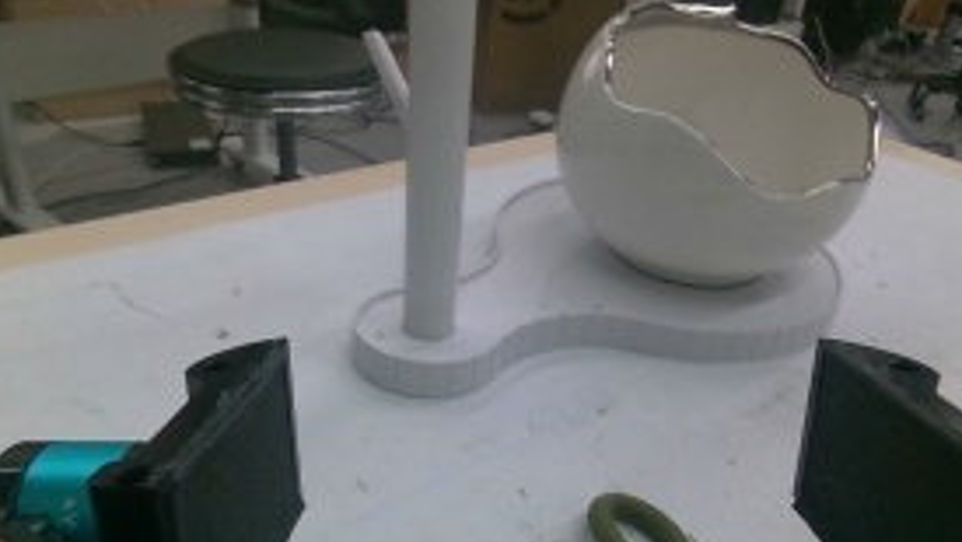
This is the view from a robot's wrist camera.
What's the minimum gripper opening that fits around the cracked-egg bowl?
Around 12.6 cm across.
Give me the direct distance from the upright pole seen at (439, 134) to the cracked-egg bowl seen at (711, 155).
Estimated: 10.4 cm.
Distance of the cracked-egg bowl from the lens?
Roughly 27.9 cm from the viewpoint.
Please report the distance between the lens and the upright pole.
It's roughly 24.5 cm from the lens.
